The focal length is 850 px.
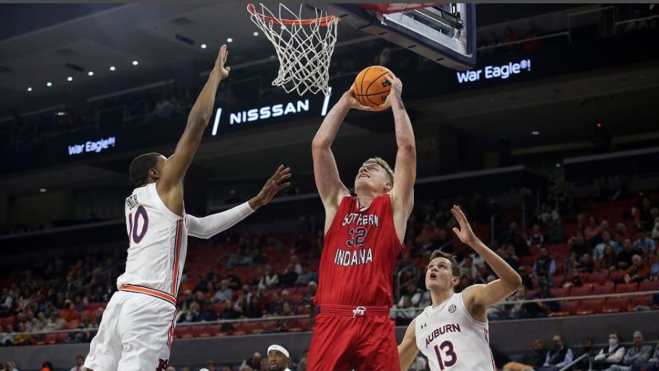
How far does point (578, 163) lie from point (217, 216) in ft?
55.7

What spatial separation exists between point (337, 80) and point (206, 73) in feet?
23.5

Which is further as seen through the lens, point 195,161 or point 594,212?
point 195,161

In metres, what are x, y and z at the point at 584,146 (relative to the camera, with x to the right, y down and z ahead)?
(8.16, -1.24, 27.23)

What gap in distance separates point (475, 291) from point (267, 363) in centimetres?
605

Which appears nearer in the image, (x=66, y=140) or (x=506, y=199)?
(x=506, y=199)

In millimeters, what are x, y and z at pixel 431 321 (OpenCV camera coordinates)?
(772, 1027, 6445)

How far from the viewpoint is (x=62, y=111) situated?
28359 mm

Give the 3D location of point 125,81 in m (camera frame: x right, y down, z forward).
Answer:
(-7.01, -3.57, 29.20)

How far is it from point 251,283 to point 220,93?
6.12 m

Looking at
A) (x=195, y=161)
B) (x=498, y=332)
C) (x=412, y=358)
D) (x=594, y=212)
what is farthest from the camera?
(x=195, y=161)

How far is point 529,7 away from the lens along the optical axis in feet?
74.9

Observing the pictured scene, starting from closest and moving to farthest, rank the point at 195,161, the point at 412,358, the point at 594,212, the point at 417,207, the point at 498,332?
the point at 412,358 → the point at 498,332 → the point at 594,212 → the point at 417,207 → the point at 195,161

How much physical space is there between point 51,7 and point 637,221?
16487 mm

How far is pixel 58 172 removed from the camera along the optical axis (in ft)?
95.8

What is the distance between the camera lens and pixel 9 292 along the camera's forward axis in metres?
25.6

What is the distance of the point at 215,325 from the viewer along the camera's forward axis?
18406mm

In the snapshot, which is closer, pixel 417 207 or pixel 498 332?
pixel 498 332

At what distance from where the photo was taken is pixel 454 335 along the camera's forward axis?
627 cm

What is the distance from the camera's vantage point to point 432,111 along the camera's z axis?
23141mm

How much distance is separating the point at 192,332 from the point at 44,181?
47.2ft

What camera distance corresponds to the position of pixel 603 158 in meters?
20.6

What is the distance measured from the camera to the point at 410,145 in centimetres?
505
